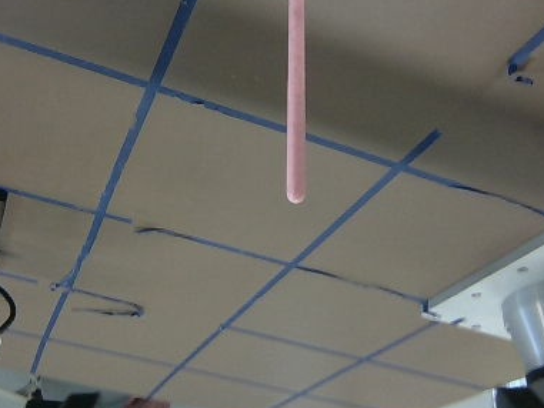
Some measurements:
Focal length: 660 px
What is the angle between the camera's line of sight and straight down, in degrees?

59°.

